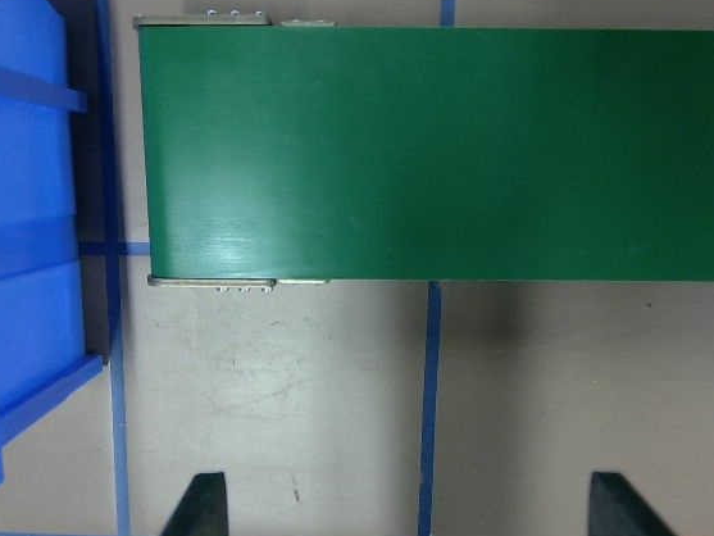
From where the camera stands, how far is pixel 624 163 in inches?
14.02

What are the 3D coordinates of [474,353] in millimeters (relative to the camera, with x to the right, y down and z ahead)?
(89, 64, 447)

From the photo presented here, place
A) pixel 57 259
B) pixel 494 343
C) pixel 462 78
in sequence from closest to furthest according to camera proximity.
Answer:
pixel 462 78 → pixel 57 259 → pixel 494 343

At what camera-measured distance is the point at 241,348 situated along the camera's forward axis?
1.479 ft

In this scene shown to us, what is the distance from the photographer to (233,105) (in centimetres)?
35.6

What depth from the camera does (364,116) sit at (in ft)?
1.165

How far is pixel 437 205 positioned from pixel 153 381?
25.8 centimetres

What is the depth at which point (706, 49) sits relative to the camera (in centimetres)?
34.5

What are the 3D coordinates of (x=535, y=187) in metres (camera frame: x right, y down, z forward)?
(0.108, -0.049, 0.359)

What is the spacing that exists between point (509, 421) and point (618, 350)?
0.098m

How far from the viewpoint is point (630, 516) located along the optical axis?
121mm

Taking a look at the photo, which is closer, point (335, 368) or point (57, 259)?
point (57, 259)

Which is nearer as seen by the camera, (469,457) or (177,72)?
(177,72)

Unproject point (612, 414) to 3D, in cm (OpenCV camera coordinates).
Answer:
(19.6, 11.3, 45.3)

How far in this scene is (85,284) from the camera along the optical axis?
44.5cm

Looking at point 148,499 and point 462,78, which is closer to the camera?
point 462,78

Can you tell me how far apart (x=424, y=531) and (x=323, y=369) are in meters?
0.155

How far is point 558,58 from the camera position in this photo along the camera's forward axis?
13.68 inches

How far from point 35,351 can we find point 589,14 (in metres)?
0.430

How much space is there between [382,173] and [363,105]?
0.042m

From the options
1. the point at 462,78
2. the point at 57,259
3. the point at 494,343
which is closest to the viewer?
the point at 462,78

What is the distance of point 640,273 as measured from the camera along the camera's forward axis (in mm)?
364

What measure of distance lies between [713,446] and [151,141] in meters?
0.464
